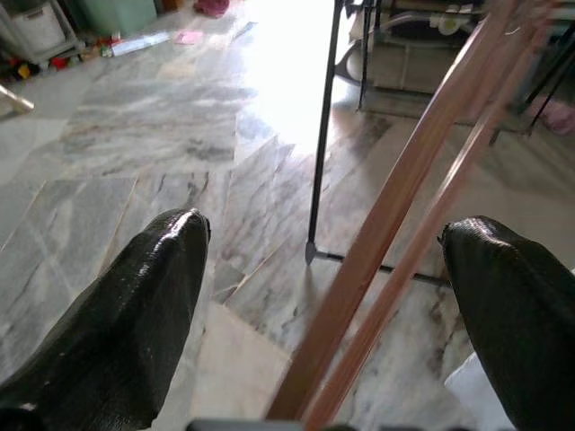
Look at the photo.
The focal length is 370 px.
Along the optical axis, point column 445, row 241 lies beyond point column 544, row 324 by 39 millimetres.
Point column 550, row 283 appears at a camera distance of 66 millimetres.
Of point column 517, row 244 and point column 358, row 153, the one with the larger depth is point column 358, row 153.
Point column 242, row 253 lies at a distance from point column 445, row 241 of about 868 millimetres.
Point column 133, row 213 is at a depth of 1058 millimetres.
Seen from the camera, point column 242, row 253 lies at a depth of 949 millimetres.
